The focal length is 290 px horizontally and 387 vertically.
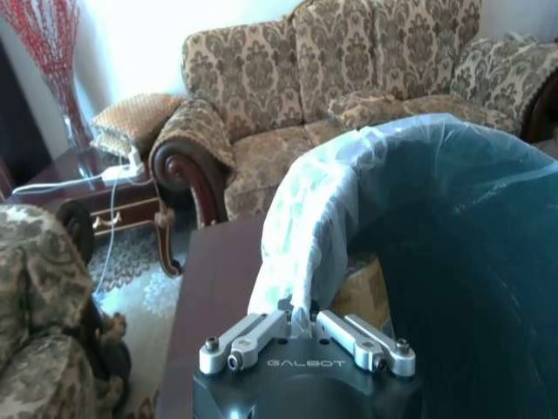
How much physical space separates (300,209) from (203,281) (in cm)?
69.3

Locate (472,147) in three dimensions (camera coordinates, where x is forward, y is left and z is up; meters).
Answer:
(0.227, -0.152, 0.039)

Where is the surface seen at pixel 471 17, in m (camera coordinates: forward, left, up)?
(1.922, -1.285, 0.985)

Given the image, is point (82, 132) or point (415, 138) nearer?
point (415, 138)

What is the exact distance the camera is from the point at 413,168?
0.244 m

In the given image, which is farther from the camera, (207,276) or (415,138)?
(207,276)

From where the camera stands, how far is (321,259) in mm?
208

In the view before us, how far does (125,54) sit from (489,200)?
2316mm

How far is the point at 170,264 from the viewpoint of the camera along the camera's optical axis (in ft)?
5.500

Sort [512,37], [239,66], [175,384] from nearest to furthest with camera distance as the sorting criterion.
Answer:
[175,384]
[239,66]
[512,37]

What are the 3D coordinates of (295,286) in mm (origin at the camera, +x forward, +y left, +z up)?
(198, -9, -39)

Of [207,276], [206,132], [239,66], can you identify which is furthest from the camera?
[239,66]

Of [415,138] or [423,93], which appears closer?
[415,138]

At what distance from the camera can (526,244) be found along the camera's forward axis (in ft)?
0.747

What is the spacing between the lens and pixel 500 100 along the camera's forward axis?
1.640 meters

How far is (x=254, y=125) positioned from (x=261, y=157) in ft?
1.271

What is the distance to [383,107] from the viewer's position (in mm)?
1625

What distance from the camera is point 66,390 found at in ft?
2.559

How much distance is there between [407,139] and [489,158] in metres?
0.065

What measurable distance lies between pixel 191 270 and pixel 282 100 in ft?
4.155

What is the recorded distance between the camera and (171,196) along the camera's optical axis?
1487mm

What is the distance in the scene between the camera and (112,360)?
3.480 ft

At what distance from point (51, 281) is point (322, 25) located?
1747 millimetres
